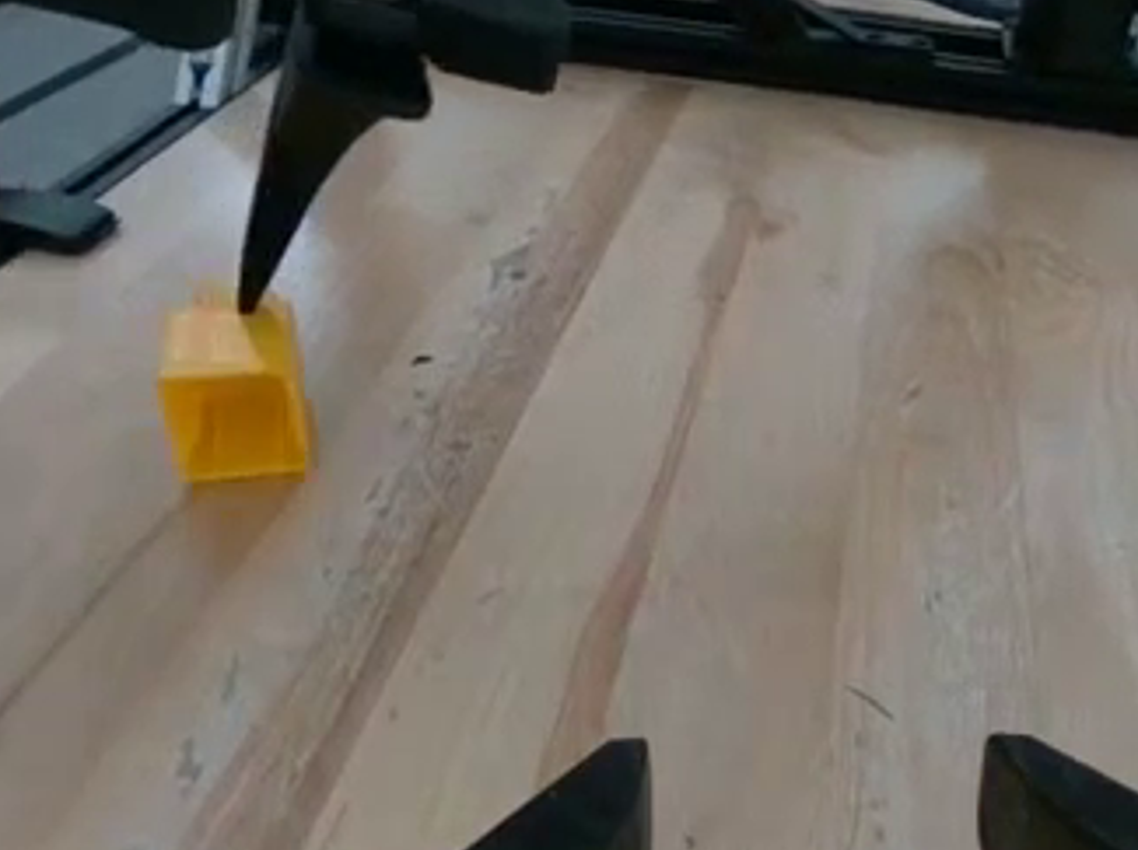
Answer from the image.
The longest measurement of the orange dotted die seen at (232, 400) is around 0.050 m.
